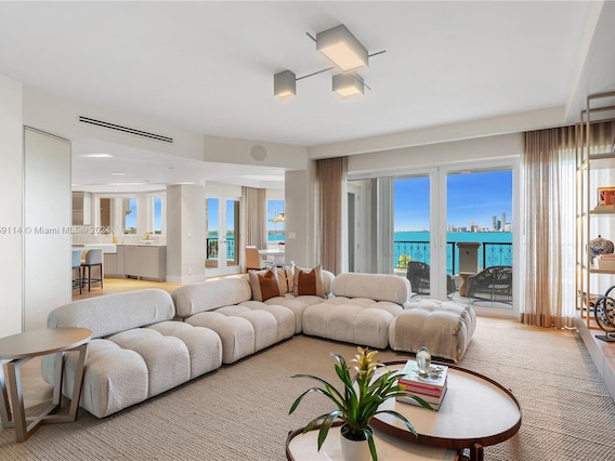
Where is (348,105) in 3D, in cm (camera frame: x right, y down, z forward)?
(49, -148, 410)

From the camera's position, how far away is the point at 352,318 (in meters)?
3.66

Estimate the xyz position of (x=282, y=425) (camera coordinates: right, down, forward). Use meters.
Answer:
(-0.16, 1.26, 2.24)

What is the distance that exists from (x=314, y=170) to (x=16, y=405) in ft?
16.8

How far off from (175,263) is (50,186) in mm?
4572

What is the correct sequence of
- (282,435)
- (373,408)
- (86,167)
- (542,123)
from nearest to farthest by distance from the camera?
(373,408), (282,435), (542,123), (86,167)

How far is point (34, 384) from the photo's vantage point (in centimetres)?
292

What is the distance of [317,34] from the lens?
8.22ft

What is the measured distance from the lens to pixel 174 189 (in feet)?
27.1

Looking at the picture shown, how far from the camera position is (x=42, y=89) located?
3.64 metres

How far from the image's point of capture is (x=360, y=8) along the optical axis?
7.32 ft

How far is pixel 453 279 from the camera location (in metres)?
5.40

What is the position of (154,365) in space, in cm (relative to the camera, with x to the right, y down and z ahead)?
(-110, 97, 253)

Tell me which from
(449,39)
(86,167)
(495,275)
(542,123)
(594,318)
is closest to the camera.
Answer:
(449,39)

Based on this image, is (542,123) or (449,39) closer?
(449,39)

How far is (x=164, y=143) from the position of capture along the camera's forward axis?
491 cm

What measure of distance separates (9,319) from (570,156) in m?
6.49

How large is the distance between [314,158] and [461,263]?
3.05 meters

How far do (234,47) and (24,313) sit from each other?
3.32 metres

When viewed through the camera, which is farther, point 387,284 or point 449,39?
point 387,284

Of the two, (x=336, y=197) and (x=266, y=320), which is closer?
(x=266, y=320)

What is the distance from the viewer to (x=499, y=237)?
503 cm

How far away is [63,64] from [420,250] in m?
5.07
